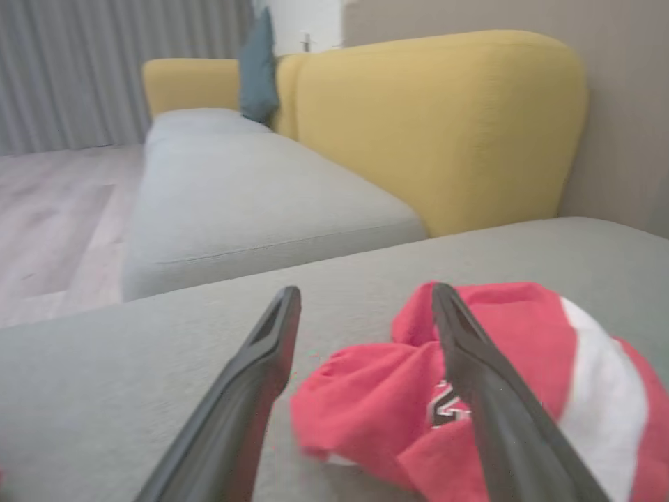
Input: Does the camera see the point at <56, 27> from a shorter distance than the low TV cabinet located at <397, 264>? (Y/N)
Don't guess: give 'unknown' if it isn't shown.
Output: unknown
Input: Which is the more faraway one, the point at <442, 165> or the point at <435, 244>?
Output: the point at <442, 165>
Input: How far does the camera sit from the teal pillow (feet)? Round it. Don't guess: give 'unknown' if it isn't shown.
Output: approx. 6 ft
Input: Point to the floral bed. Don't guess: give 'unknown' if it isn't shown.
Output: unknown
Input: In this picture, how far from the camera is the yellow backrest located at <441, 125> (feet)? Round it. Don't guess: give 'unknown' if it isn't shown.
Output: approx. 2 ft
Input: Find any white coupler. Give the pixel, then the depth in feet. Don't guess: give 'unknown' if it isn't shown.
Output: unknown
